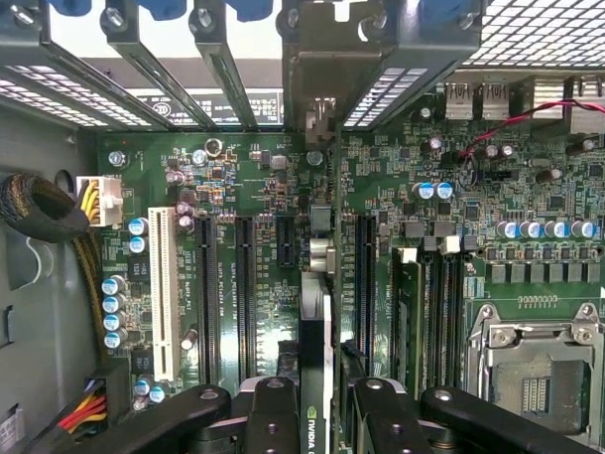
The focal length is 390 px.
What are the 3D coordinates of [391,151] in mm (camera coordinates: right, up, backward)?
(46, 39, -202)

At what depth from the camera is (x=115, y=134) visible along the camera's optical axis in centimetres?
19.6

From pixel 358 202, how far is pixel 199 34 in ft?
0.419

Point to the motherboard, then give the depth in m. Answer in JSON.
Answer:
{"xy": [271, 189], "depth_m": 0.201}

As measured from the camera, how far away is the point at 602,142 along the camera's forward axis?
0.207 metres

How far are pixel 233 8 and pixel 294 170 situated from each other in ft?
0.388

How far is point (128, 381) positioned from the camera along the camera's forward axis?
0.197 metres

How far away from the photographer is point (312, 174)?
0.202 metres

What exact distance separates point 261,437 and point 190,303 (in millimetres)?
129

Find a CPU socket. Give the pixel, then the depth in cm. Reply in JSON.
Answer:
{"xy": [534, 372], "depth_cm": 21.0}

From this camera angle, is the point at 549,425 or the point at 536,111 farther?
the point at 549,425

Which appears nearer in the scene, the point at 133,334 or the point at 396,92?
the point at 396,92

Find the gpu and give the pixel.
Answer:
(315, 333)

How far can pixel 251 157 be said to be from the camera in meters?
0.200

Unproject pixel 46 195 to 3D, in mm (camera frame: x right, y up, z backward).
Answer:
(-101, 12, -152)

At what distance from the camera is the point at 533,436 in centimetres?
8.3

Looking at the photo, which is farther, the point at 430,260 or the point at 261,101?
the point at 430,260

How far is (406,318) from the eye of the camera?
0.205 meters

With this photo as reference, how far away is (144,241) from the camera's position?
0.193m

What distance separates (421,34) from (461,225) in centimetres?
13.5
